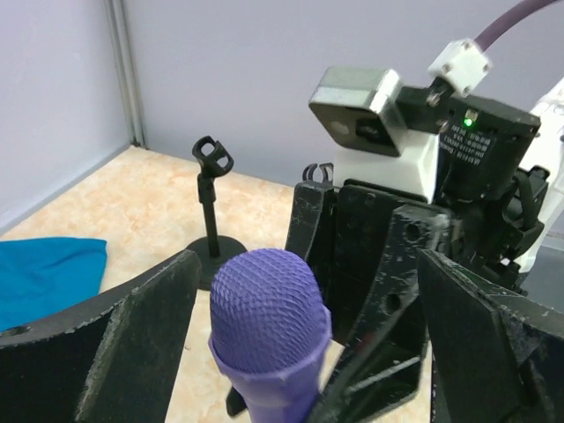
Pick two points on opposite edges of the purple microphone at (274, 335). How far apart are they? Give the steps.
Real size ≈ 4.6 cm
Opposite edges: (211, 335), (330, 335)
Apparent size = 330 − 211 = 119 px
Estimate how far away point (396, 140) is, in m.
0.176
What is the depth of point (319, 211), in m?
0.201
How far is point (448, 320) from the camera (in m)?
0.119
